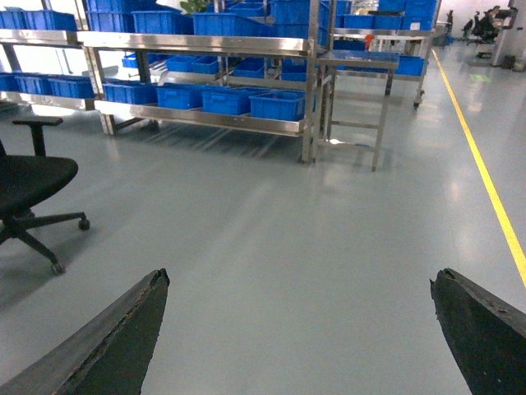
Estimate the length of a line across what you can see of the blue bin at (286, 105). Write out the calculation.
Actual span: about 41.6 cm
Endpoints: (251, 105), (305, 105)
Apparent span = 305 - 251 = 54 px
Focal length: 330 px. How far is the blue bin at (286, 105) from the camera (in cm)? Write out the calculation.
Distance = focal length * actual span / apparent span = 330 * 41.6 / 54 = 254.2 cm
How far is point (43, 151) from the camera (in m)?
1.68
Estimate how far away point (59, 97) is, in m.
3.01
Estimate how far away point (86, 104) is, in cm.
292.6
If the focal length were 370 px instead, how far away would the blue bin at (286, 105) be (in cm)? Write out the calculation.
Distance = focal length * actual span / apparent span = 370 * 41.6 / 54 = 285.0 cm
